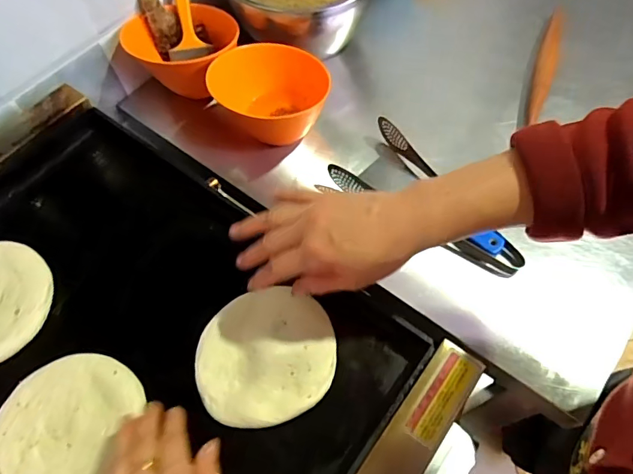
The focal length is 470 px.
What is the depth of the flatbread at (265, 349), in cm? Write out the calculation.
Endpoints: (194, 362), (337, 361)
Real span ≈ 13.2 cm
Span in the image = √((337 − 194)² + (362 − 361)²) = 143 px
Depth = focal length × real span / span in the image = 470 × 13.2 / 143 = 43.4 cm
